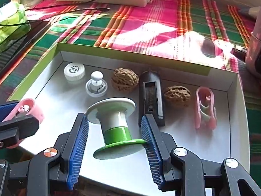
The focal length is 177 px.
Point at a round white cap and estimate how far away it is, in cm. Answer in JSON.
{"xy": [74, 71], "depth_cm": 21.2}
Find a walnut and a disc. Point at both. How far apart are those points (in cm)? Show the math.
Walnut: pixel (125, 80), depth ≈ 19.0 cm
Disc: pixel (96, 84), depth ≈ 19.5 cm
Gap in the image plane ≈ 3.2 cm
Depth gap = 19.5 - 19.0 = 0.5 cm
Straight-line distance = √(gap in the image plane² + depth gap²) = √(3.2² + 0.5²) = 3.2 cm
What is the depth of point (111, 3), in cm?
39.4
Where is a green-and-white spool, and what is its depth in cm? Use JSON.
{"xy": [116, 126], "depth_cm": 10.2}
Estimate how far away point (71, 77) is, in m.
0.21
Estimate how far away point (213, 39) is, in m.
0.28
